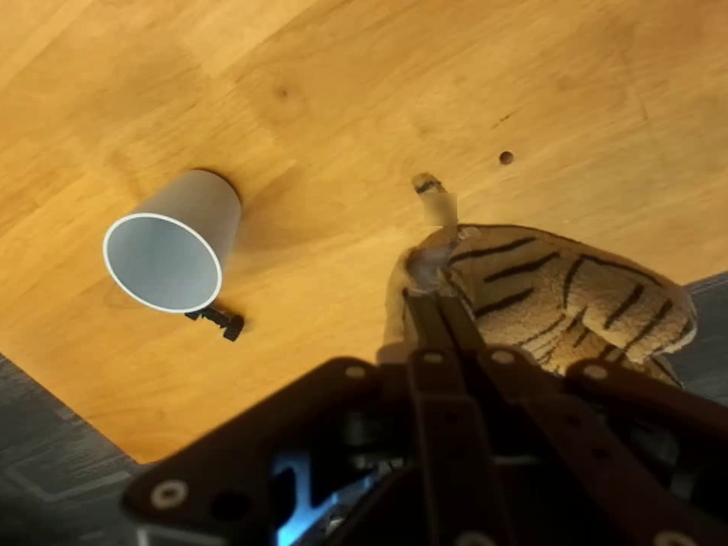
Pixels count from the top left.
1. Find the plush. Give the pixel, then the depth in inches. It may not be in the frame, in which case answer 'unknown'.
x=566, y=295, 7.4 inches
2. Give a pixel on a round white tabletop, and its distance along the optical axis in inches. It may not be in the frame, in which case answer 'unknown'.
unknown
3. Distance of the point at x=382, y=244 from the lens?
Looks like 16.5 inches.
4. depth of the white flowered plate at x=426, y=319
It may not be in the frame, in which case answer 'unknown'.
unknown
